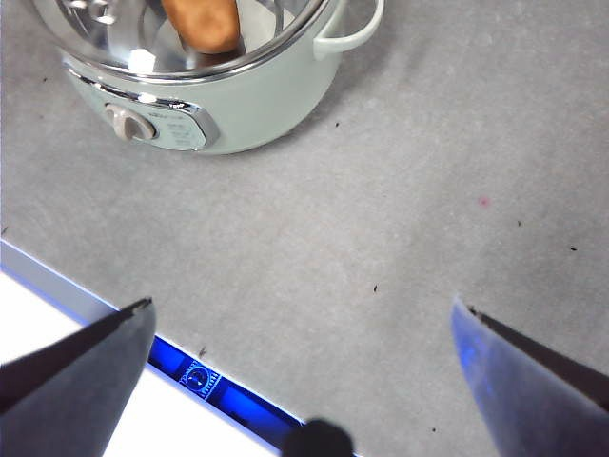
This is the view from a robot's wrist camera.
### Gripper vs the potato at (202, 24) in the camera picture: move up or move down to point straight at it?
up

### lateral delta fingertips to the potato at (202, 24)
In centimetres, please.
8.4 cm left

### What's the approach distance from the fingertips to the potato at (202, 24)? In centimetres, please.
25.3 cm

